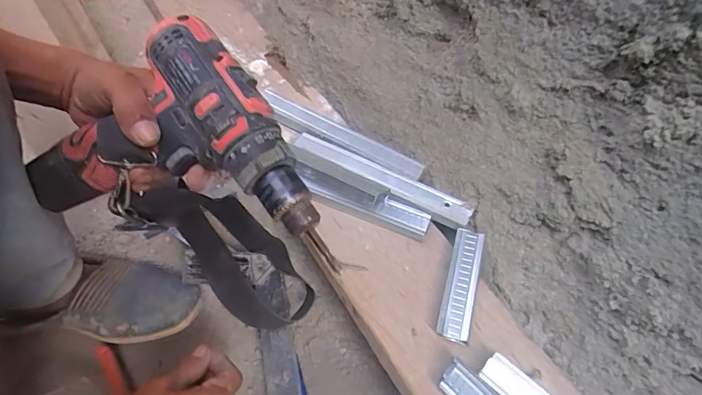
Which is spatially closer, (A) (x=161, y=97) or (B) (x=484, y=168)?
(A) (x=161, y=97)

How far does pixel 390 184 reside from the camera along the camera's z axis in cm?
46.7

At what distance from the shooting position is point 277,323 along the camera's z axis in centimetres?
47.2

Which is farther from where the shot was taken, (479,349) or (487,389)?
(479,349)

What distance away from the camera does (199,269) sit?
0.501 metres

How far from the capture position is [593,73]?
33.3 cm

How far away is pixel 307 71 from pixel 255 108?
1.379 ft

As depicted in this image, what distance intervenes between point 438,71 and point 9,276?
0.465m

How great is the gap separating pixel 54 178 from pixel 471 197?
0.372 metres

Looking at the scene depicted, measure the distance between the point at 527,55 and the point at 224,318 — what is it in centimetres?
44.1

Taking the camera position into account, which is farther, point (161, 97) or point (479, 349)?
point (479, 349)

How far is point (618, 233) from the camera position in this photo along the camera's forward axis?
35.2 cm

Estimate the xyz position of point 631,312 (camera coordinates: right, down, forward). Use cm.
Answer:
(23.6, 9.7, 36.4)

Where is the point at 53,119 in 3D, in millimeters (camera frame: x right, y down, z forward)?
(-385, -100, 559)

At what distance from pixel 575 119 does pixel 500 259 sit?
0.155m

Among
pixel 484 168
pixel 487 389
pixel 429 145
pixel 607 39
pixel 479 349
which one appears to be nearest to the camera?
pixel 607 39

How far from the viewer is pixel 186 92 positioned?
0.996 ft

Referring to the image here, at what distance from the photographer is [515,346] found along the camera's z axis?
0.388m

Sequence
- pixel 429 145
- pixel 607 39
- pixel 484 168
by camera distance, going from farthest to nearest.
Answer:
pixel 429 145
pixel 484 168
pixel 607 39

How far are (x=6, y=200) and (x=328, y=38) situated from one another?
1.440 feet

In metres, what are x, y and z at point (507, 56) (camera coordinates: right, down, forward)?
(0.140, -0.125, 0.384)

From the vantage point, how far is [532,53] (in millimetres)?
367

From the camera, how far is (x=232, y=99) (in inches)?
11.75
